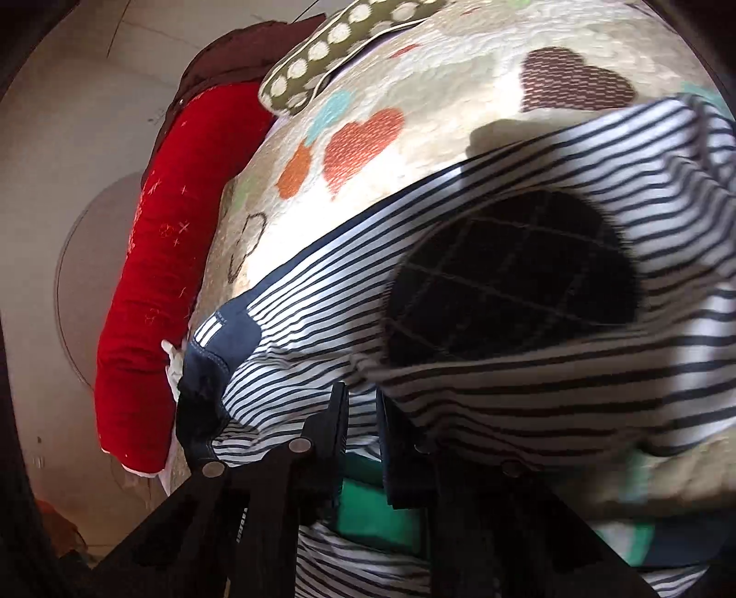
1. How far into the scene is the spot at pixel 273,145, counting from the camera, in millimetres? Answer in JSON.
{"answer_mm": 409}
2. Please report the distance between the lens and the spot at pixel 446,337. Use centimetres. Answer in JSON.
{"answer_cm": 10.7}
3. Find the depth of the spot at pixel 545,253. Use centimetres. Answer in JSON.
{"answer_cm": 8.4}
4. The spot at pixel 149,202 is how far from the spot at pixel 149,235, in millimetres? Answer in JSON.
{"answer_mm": 78}
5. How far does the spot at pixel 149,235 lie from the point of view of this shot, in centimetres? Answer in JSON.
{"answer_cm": 41.2}
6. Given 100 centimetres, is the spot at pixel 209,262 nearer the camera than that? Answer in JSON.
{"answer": true}
